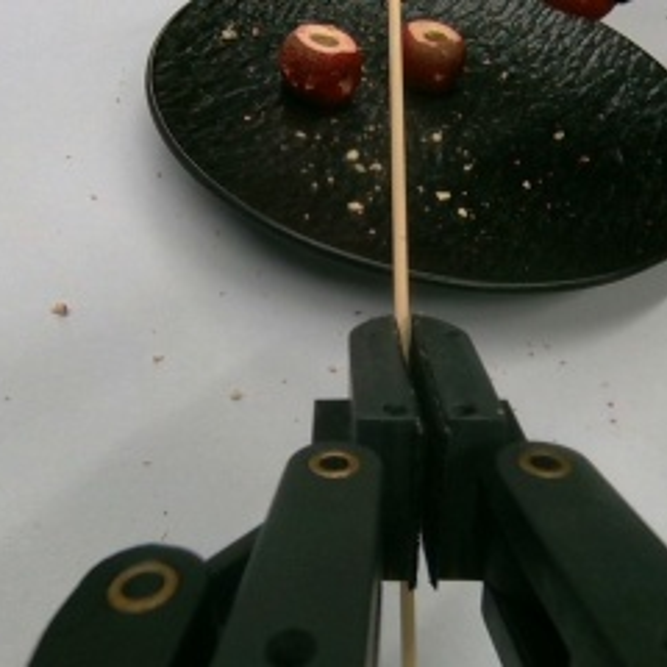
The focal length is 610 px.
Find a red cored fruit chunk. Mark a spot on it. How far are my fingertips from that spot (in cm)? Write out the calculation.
Where the fingertips would meet: at (393, 373), depth ≈ 11.4 cm
Red cored fruit chunk: at (318, 51), depth ≈ 21.1 cm
Forward = object depth - fingertip depth = 21.1 - 11.4 = 9.7 cm
Right of the fingertips ≈ -1.8 cm
Down from the fingertips ≈ -10.7 cm
Total distance = √(forward² + right² + down²) = √(9.7² + (-1.8)² + (-10.7)²) = 14.6 cm
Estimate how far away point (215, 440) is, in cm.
14.9
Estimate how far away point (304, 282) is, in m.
0.18
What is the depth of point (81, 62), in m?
0.24
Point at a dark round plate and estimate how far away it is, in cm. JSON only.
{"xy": [565, 170], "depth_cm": 21.8}
